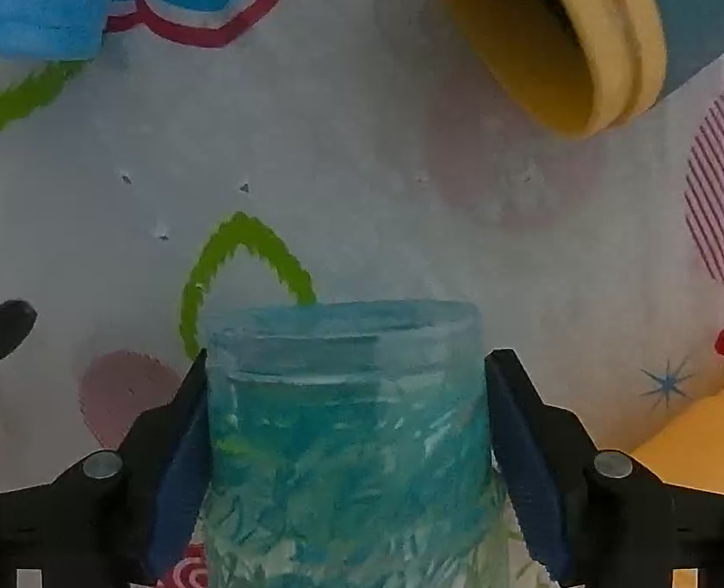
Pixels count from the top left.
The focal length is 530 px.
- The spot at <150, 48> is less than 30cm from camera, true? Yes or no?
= yes
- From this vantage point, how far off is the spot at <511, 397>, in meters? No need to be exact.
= 0.10
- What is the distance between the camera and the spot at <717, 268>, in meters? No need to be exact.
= 0.12
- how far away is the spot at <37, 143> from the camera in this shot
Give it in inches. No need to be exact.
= 5
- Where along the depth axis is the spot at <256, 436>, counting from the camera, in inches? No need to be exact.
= 3
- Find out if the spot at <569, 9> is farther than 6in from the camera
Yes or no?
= no
